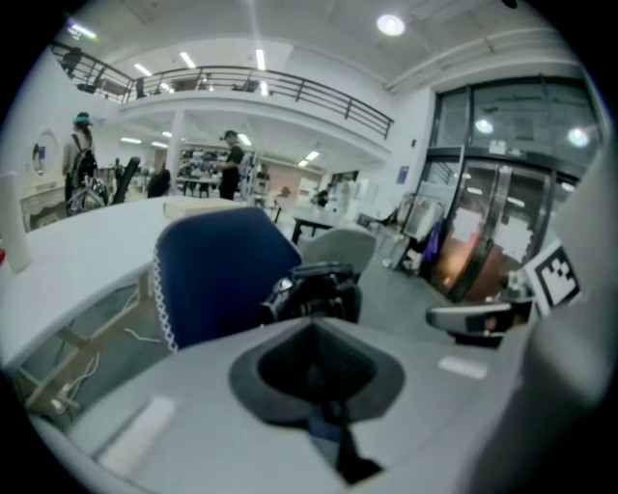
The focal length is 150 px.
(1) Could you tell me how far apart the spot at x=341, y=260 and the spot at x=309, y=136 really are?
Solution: 3.76 m.
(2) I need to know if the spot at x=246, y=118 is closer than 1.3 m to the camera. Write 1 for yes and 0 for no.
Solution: 0
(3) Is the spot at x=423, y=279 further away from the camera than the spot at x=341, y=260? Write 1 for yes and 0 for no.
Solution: 1
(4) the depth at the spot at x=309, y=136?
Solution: 3.15 m.
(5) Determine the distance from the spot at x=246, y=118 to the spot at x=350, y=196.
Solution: 3.40 m.
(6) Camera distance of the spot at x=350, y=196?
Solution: 4.10 m.
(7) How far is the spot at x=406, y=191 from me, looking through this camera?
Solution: 2.67 m.
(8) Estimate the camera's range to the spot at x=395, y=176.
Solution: 2.94 m.
